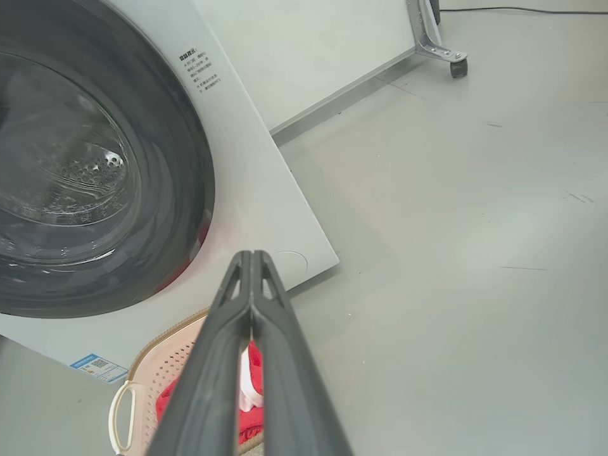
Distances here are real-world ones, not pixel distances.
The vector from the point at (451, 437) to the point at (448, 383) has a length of 0.07 m.
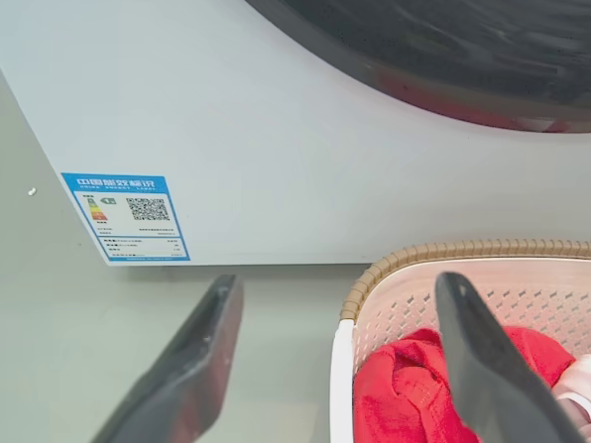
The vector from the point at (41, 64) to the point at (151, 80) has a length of 0.06 m.
